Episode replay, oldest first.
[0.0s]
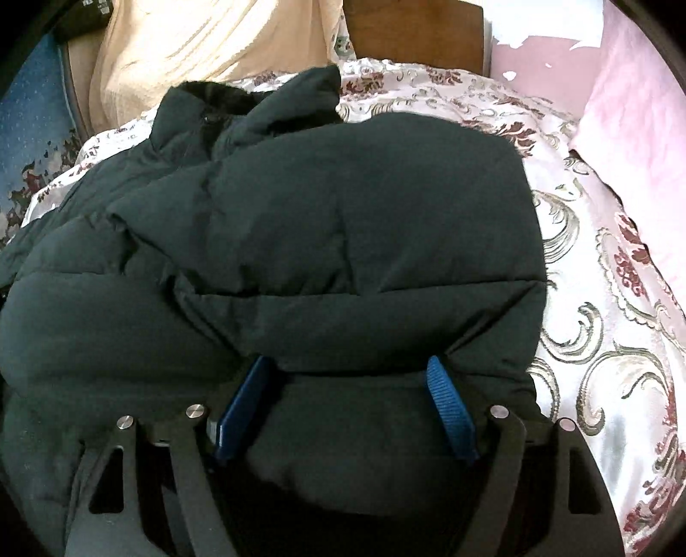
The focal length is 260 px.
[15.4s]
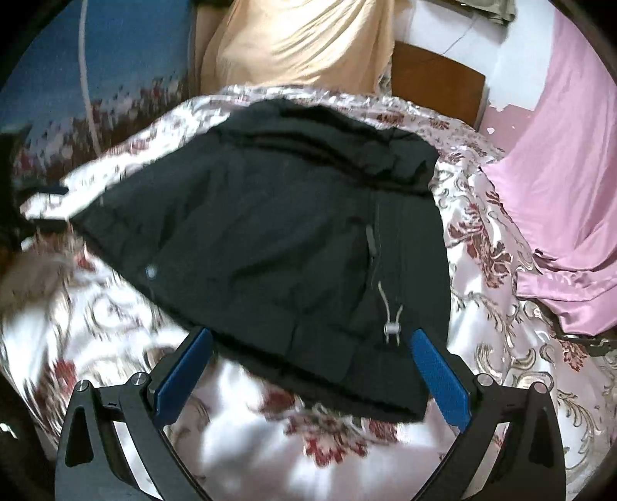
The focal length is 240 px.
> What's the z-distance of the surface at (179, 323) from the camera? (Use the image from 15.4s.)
0.175 meters
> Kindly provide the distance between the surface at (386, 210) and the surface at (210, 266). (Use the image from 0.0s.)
0.087 meters
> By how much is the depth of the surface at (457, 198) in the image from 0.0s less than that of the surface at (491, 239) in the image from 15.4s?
0.231 meters
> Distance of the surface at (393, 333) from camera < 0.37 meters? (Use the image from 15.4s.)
yes
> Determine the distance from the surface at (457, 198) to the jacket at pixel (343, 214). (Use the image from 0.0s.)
0.056 meters
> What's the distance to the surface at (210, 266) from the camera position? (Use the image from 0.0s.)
0.117 meters
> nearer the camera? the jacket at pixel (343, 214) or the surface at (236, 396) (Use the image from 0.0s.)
the surface at (236, 396)
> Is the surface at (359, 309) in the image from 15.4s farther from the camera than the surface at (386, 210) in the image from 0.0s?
yes
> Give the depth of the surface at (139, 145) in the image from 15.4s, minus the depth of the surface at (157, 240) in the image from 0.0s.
0.283 meters
